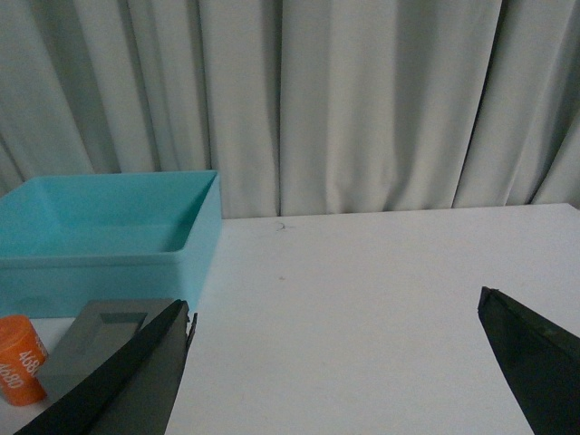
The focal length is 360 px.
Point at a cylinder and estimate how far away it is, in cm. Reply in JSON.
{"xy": [17, 357], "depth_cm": 33.4}
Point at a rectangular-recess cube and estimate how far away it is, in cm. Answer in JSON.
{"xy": [95, 340], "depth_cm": 34.4}
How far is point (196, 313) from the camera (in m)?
0.467
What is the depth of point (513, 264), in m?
0.536
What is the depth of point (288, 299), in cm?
48.4
